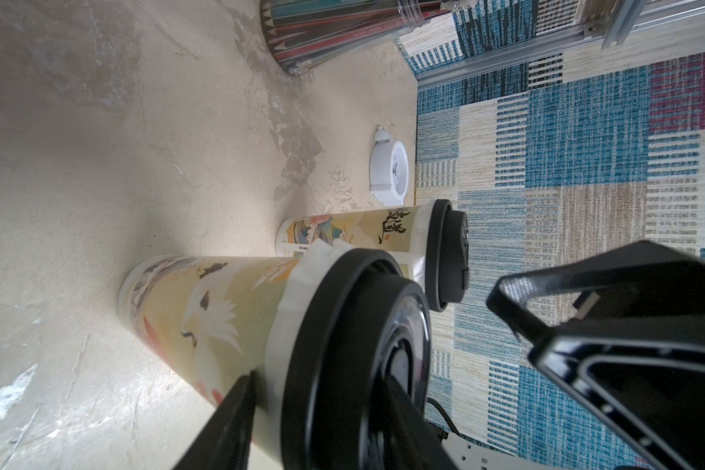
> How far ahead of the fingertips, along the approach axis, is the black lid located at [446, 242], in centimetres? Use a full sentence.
In the gripper's forward direction, the gap from the tips to the black lid located at [446, 242] measures 13.1 centimeters.
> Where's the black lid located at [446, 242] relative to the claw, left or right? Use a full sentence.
To bring the tool in line with the black lid located at [446, 242], nudge it right.
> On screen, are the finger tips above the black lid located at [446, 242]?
No.
